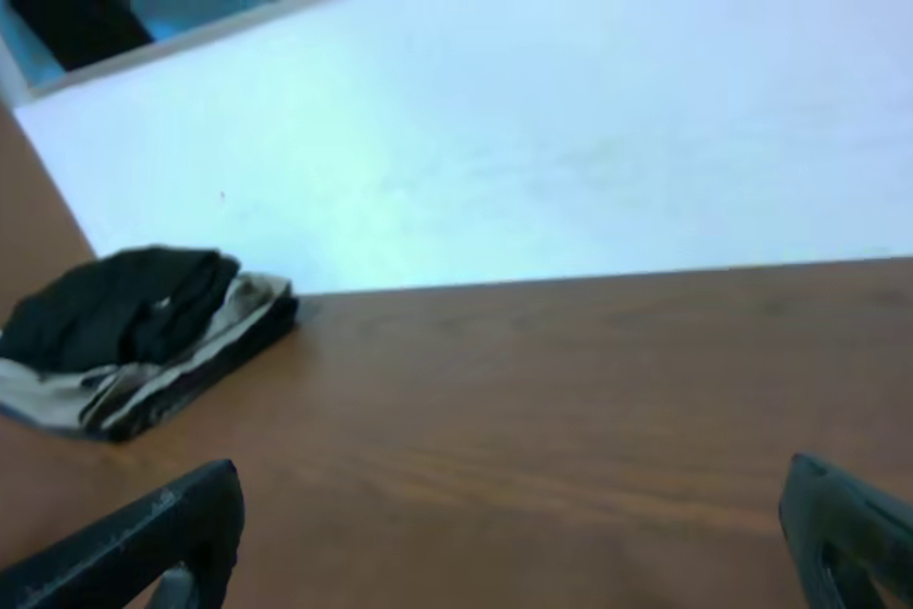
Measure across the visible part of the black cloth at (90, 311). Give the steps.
Real size ≈ 23.3 cm
Edge pixels: (9, 320), (224, 298)
Size in the image = √((224 - 9)² + (320 - 298)²) = 216 px
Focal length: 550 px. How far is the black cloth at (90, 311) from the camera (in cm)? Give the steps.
Distance from the camera = focal length × real size / size in the image = 550 × 23.3 / 216 = 59.3 cm
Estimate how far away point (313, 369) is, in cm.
58.6
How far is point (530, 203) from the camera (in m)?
0.617
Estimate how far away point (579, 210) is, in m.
0.600
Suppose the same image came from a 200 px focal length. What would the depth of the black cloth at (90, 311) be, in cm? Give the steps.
Distance from the camera = focal length × real size / size in the image = 200 × 23.3 / 216 = 21.6 cm
